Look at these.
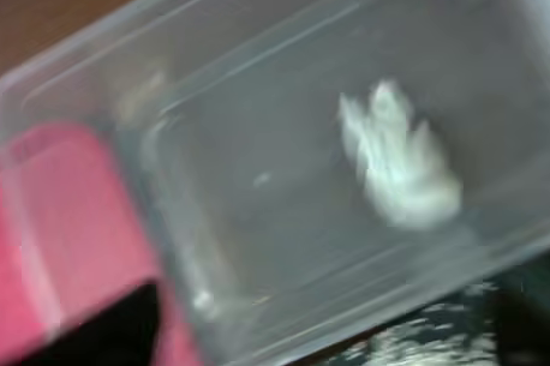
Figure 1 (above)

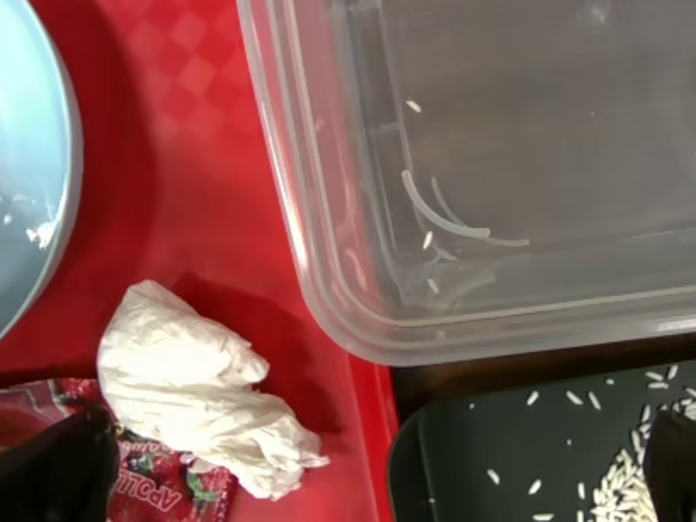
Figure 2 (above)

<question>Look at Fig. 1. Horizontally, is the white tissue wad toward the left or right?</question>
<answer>right</answer>
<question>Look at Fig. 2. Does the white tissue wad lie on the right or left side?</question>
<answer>left</answer>
